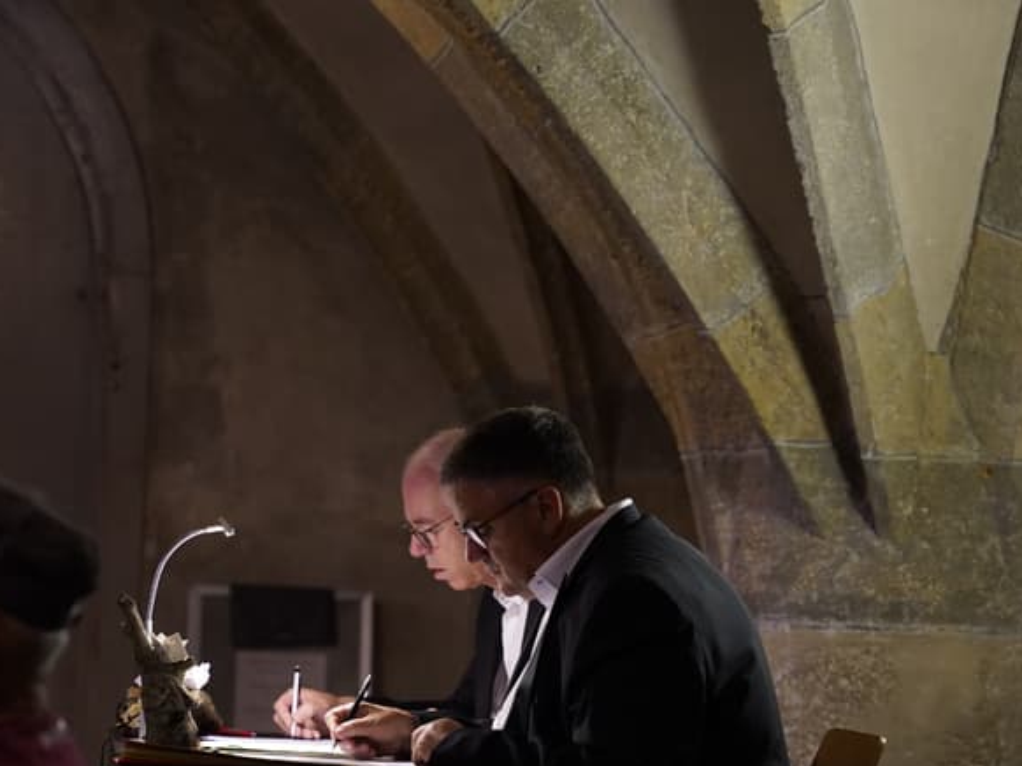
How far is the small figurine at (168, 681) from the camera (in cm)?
307.4
